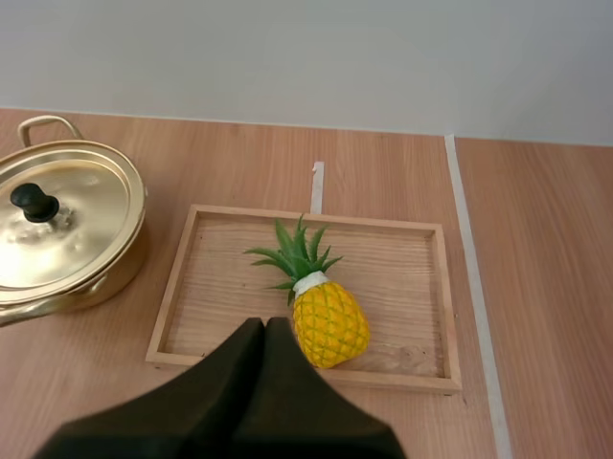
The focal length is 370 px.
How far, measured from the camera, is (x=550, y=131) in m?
0.467

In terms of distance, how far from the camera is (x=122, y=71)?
434mm

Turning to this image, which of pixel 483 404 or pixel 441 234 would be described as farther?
pixel 441 234

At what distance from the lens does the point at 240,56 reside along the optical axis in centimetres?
40.8

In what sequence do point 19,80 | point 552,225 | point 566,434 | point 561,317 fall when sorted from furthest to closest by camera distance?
point 19,80 → point 552,225 → point 561,317 → point 566,434

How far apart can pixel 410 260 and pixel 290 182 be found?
165 millimetres

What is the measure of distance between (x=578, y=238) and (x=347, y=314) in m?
0.298

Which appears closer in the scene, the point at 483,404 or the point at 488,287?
the point at 483,404

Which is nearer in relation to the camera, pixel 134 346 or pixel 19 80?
pixel 134 346

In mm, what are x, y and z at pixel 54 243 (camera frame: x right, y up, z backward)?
(-213, -9, -307)

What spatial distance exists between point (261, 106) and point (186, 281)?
9.42 inches

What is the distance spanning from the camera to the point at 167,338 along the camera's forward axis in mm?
330

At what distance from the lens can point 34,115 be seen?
49.1cm

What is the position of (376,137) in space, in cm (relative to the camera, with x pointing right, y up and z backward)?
(8.8, 12.5, -48.2)

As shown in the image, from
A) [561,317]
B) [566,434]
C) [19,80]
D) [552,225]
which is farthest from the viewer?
[19,80]

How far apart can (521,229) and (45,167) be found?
0.499 meters

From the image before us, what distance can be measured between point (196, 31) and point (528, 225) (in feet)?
1.370

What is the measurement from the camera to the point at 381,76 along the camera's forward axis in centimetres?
41.6

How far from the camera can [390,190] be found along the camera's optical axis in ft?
1.433

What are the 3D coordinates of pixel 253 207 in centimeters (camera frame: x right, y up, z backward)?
(-6.3, 2.9, -42.0)

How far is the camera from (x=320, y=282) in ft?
1.015

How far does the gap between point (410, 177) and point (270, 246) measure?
7.56 inches

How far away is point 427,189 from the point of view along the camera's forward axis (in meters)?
0.439
